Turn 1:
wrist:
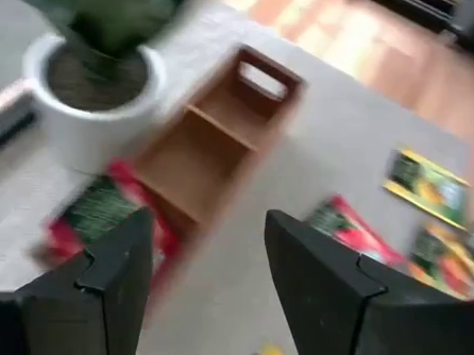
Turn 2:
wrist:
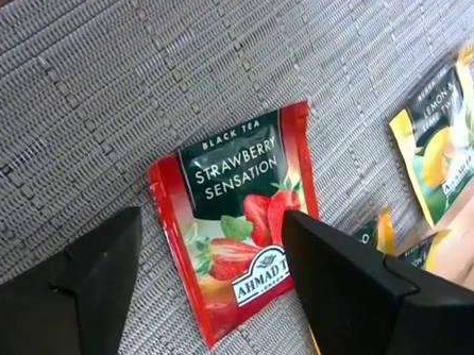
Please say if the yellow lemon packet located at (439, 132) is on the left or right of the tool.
For the yellow lemon packet located at (439, 132), it's right.
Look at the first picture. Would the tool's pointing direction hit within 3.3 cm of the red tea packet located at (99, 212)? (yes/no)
No.
